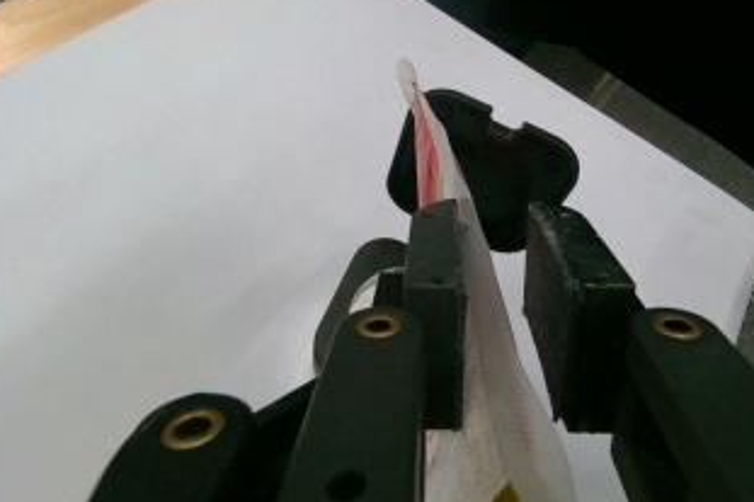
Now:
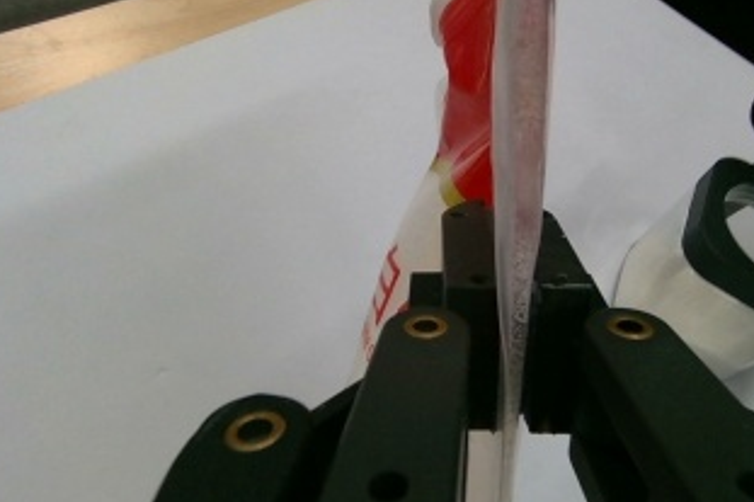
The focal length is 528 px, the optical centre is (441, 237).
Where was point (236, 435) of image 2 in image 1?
on the gripper
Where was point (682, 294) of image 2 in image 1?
hidden
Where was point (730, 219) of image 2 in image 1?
hidden
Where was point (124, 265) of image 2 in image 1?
out of view
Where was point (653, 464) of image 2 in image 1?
on the gripper
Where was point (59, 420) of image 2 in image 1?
out of view
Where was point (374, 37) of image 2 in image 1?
[67, 112]
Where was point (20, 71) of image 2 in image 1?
out of view
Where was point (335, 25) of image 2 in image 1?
[18, 105]
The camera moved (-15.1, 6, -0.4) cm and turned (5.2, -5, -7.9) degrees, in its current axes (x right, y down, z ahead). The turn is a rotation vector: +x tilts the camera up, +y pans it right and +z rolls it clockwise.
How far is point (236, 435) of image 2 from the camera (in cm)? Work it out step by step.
In image 1: it moves with the camera, so can't triangulate
Depth ~ 5.8 cm
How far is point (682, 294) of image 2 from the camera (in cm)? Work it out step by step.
In image 1: hidden, so can't triangulate
Depth ~ 24.1 cm
